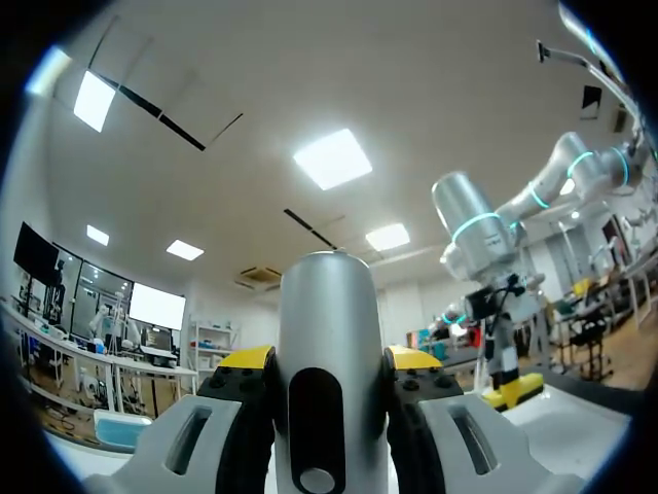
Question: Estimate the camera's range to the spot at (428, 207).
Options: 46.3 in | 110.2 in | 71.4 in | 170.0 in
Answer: 110.2 in

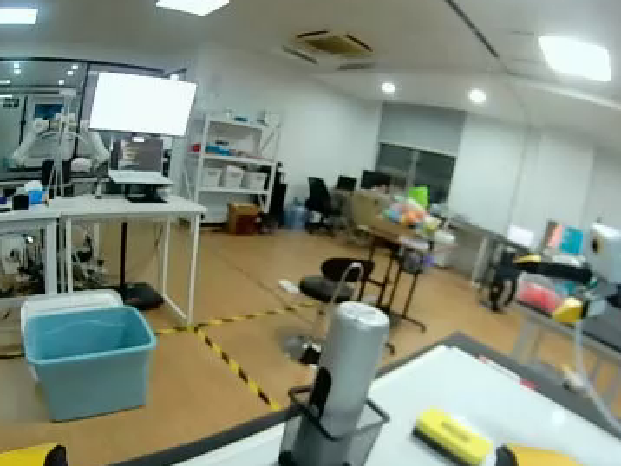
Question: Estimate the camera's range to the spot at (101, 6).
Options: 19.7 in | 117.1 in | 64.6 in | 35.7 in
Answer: 117.1 in

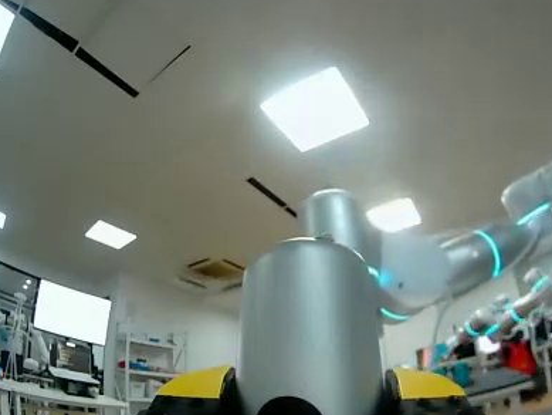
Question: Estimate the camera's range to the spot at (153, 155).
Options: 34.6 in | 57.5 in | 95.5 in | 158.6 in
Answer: 95.5 in

